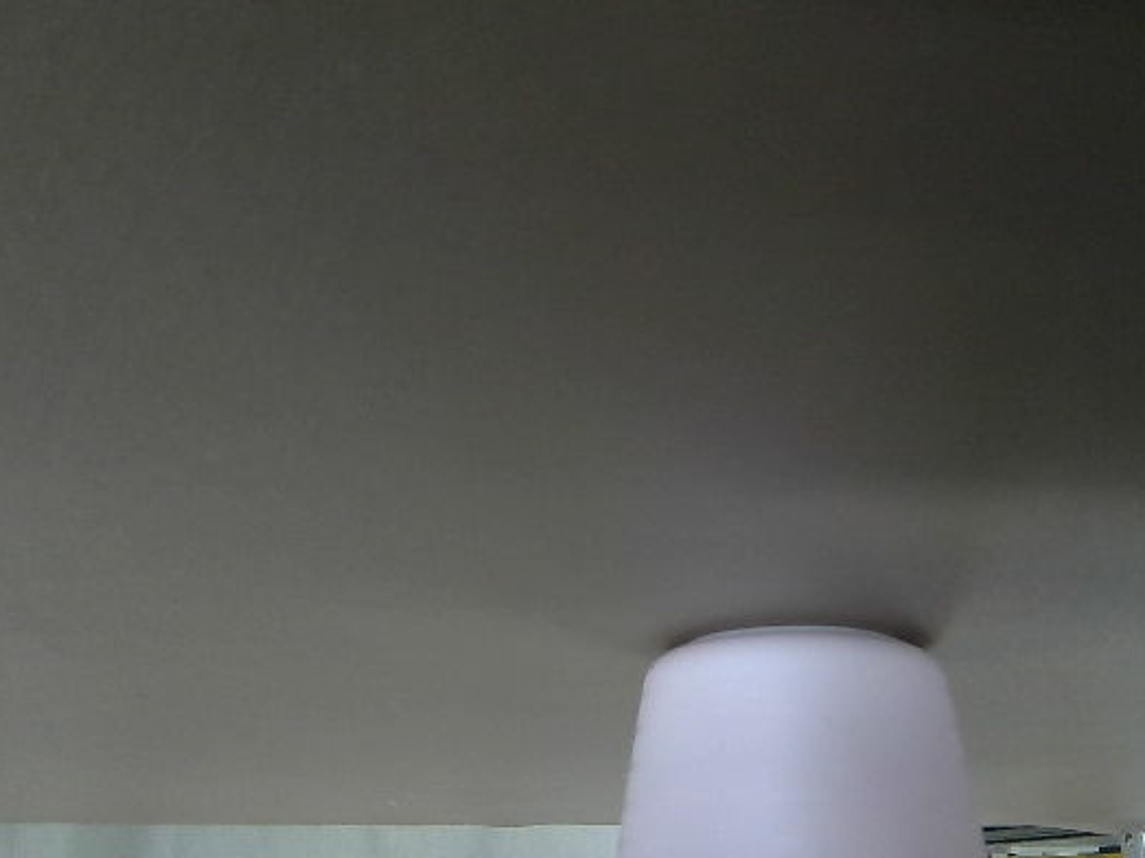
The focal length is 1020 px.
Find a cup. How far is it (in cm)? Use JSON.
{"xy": [789, 821], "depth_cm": 15.9}
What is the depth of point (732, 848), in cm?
15.9
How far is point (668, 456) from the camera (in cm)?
10.9
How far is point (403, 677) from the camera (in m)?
0.227
